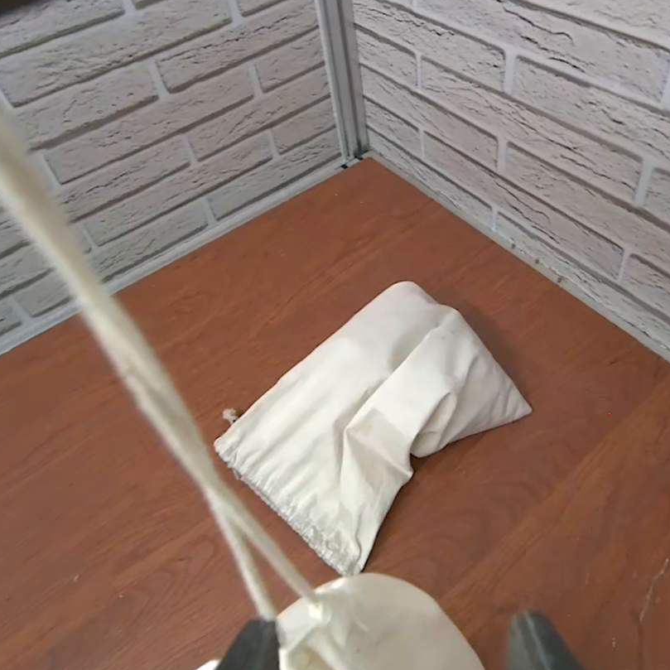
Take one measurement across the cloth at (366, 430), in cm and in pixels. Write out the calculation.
Actual size ≈ 22.5 cm
Opposite edges: (278, 513), (473, 331)
Size in pixels = √((473 - 278)² + (513 - 331)²) = 267 px
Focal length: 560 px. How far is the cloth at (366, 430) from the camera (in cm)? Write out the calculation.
Distance = focal length × actual size / size in pixels = 560 × 22.5 / 267 = 47.2 cm
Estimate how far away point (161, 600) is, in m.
0.453
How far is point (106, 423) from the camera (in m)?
0.574
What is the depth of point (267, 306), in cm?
66.4
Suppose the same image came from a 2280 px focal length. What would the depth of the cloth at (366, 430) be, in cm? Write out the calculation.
Distance = focal length × actual size / size in pixels = 2280 × 22.5 / 267 = 192.1 cm
